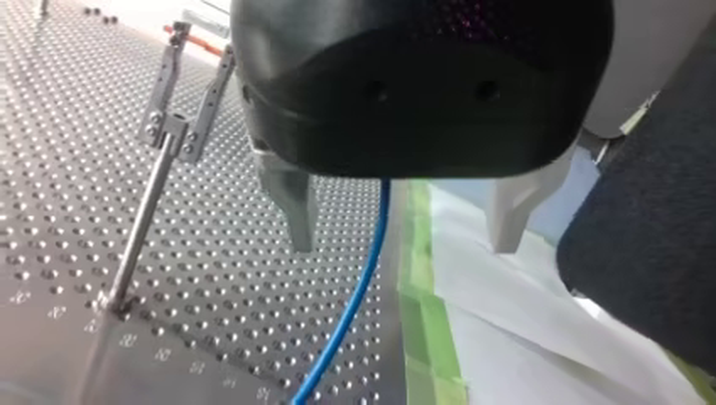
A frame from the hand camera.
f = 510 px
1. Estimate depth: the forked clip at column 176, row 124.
25.5cm
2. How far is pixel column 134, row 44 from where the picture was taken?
76.8cm
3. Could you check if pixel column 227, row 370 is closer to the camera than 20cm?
no
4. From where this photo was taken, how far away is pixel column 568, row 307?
71.2cm
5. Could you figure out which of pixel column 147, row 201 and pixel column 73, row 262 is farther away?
pixel column 73, row 262
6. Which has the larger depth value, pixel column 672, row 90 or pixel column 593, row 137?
pixel column 593, row 137
